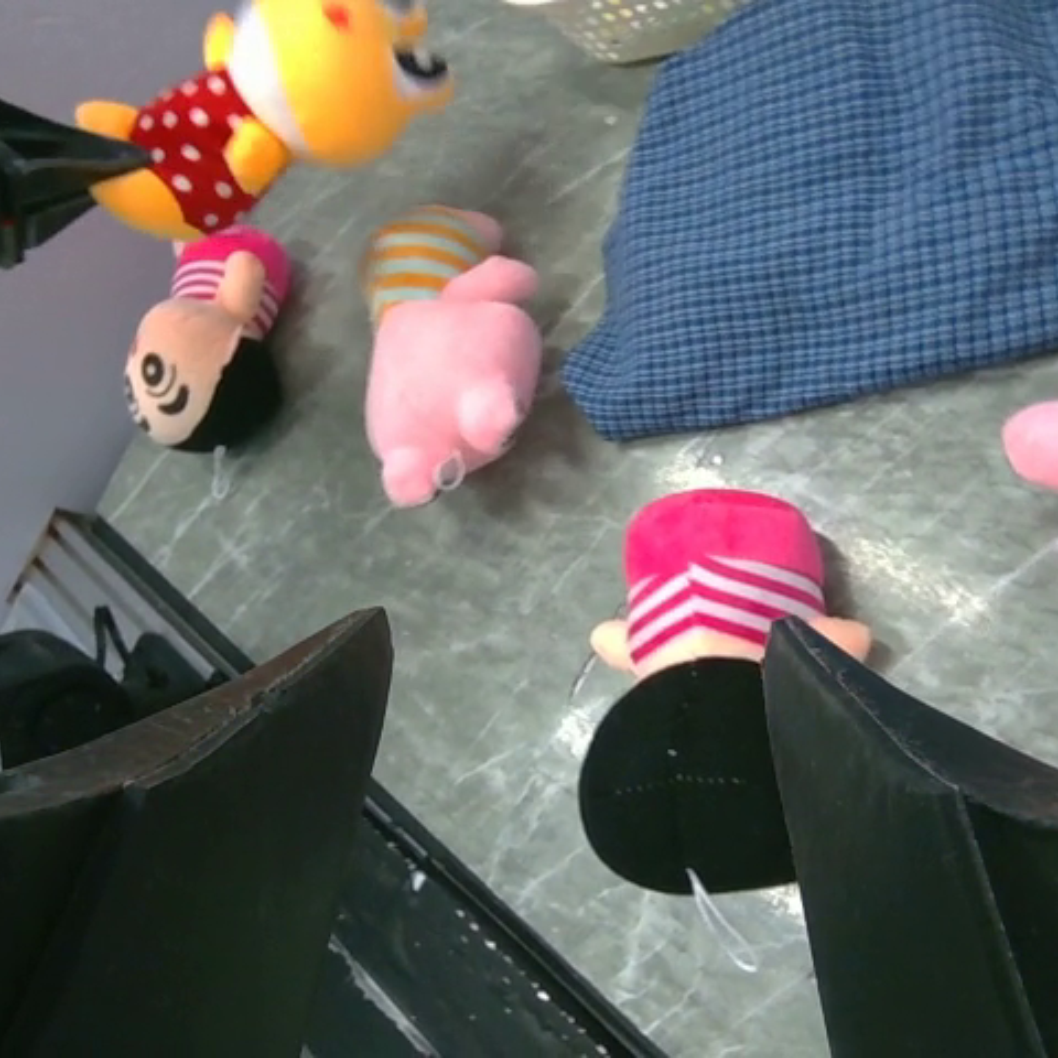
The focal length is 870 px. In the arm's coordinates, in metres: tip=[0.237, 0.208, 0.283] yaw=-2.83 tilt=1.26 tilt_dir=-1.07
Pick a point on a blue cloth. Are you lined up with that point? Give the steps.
Blue cloth: pixel (882, 192)
Going straight down, the gripper lands at: (914, 747)
Error right in the image ≈ 0.023 m, after correcting for the viewing angle (in raw pixels, the point is left of the landing spot)
Error up in the image ≈ 0.253 m
Image right, in the arm's axes = (cos(yaw), sin(yaw)) = (cos(-2.83), sin(-2.83)) = (-0.952, -0.307)
Image up, in the arm's axes = (-sin(yaw), cos(yaw)) = (0.307, -0.952)
Move = error right × image right + error up × image up = 0.023 × (-0.952, -0.307) + 0.253 × (0.307, -0.952) = (0.056, -0.248) m
Goal = tip + move = (0.237, 0.208) + (0.056, -0.248) = (0.293, -0.040) m
Distance to move = √(0.056² + (-0.248)²) = 0.254 m
Lined up (within 0.02 m)? 0.254 ≥ 0.02, so no
